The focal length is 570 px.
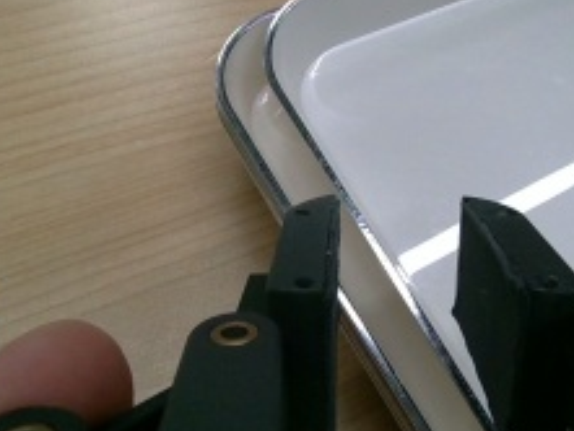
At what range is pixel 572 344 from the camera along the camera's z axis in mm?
69

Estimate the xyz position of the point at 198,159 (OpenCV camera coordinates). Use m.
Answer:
(-0.024, -0.016, 0.162)

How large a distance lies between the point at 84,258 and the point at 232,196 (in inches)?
1.57

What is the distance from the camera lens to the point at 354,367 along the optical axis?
0.423ft

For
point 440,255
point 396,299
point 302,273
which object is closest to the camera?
point 302,273

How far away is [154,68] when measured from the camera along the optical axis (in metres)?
0.18

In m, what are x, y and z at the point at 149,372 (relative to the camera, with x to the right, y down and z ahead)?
(-0.030, 0.034, 0.127)

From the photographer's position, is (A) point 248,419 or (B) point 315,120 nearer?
(A) point 248,419

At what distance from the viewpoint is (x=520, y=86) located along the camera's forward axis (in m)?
0.18

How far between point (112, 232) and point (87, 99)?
0.05m

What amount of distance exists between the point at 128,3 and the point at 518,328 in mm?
173

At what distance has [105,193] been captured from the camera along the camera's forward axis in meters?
0.15

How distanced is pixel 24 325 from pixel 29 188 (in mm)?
38

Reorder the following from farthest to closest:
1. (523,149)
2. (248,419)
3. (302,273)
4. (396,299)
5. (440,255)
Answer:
(523,149)
(440,255)
(396,299)
(302,273)
(248,419)

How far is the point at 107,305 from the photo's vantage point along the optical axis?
13.7 cm

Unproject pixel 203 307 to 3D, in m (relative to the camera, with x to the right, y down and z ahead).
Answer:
(-0.019, 0.022, 0.138)

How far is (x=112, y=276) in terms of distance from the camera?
0.14 meters

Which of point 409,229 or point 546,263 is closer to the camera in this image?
point 546,263

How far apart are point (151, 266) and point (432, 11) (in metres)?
0.13

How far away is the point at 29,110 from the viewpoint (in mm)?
167

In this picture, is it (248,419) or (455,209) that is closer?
(248,419)

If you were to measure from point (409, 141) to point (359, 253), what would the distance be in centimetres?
6.1

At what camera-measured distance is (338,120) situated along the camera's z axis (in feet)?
0.55
